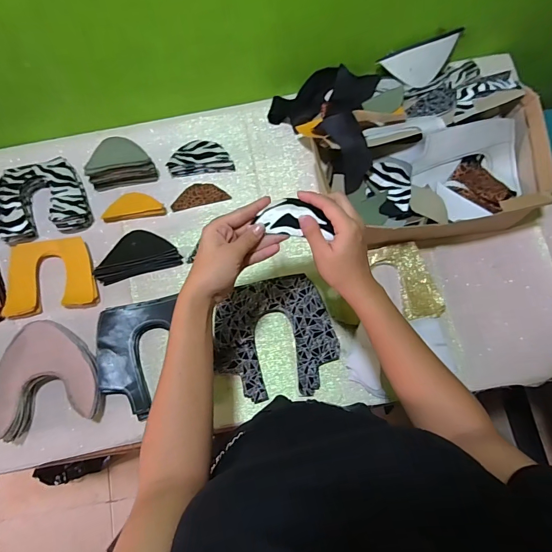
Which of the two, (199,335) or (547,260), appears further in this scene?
(547,260)

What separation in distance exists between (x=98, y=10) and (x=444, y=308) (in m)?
0.694

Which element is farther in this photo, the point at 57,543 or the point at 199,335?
the point at 57,543

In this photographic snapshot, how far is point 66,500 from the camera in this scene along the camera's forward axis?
1.176m

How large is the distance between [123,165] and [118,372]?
36.2 centimetres

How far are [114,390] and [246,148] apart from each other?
50.2cm

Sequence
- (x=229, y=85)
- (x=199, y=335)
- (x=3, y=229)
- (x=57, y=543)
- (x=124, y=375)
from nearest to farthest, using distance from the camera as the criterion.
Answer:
(x=199, y=335) < (x=124, y=375) < (x=3, y=229) < (x=229, y=85) < (x=57, y=543)

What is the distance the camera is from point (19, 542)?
3.794ft

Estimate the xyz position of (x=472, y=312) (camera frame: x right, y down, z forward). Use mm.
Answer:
(332, 66, 633)

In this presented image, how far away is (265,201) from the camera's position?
17.14 inches

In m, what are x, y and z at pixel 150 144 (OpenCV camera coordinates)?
(-0.242, -0.246, 0.730)

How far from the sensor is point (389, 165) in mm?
656

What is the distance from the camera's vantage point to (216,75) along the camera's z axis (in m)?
0.710

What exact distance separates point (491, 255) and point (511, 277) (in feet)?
0.162

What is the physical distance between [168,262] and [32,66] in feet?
1.211

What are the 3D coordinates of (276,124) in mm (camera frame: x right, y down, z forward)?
(-1, -284, 746)

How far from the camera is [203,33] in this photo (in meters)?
0.653

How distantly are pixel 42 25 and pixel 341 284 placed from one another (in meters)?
0.577

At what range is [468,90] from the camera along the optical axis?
667mm

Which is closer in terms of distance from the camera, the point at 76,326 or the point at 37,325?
the point at 37,325

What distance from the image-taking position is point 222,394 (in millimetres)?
577

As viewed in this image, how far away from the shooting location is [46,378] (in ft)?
1.863

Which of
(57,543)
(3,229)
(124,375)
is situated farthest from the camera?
(57,543)
